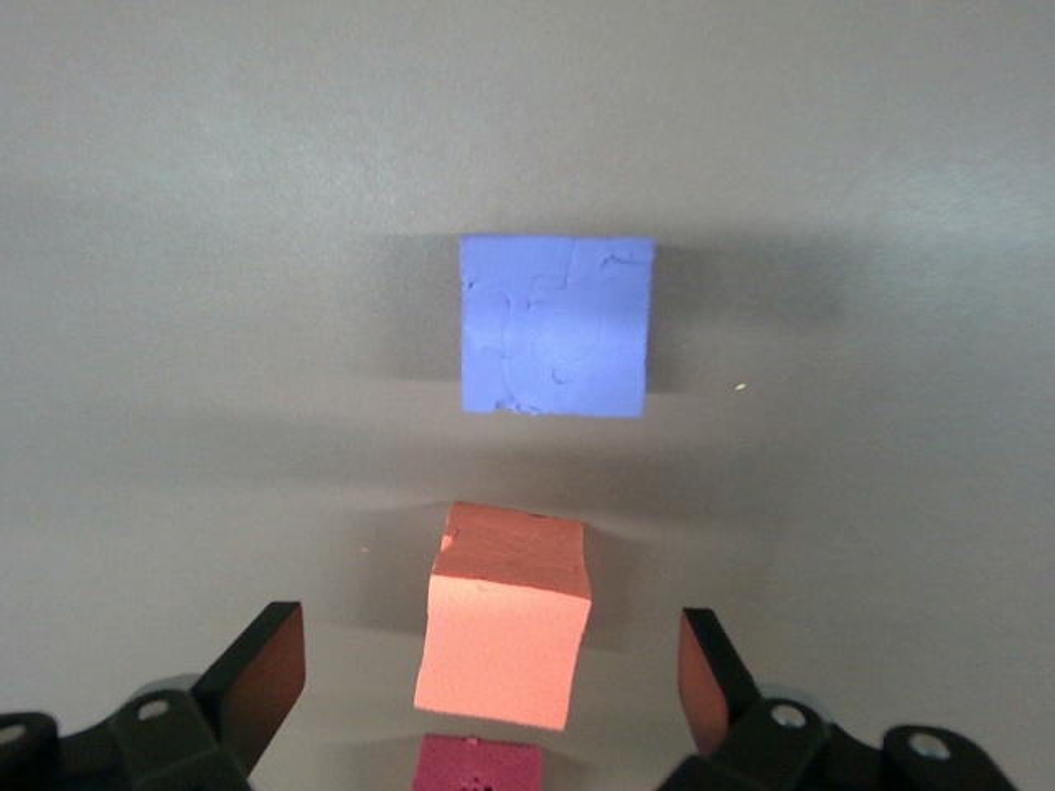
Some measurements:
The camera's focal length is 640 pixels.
**Question:** How much is the distance from the small matte orange foam-like cube located at (x=506, y=585) to the block located at (x=554, y=305)?
**Answer:** 10.3 centimetres

**Question:** If you measured the small matte orange foam-like cube located at (x=506, y=585) with a tape, what would you get along its longest side?
**Answer:** 8.4 centimetres

**Question:** What's the distance from my viewpoint to the small matte orange foam-like cube located at (x=506, y=585)?
**Answer:** 23.4 centimetres

**Question:** What gripper opening do I need for the block located at (x=554, y=305)?
**Answer:** 6.0 centimetres

**Question:** Width across the small matte orange foam-like cube located at (x=506, y=585), please.
**Answer:** 5.8 centimetres

**Question:** For this image, determine the depth of the block located at (x=554, y=305).
**Answer:** 20.8 centimetres

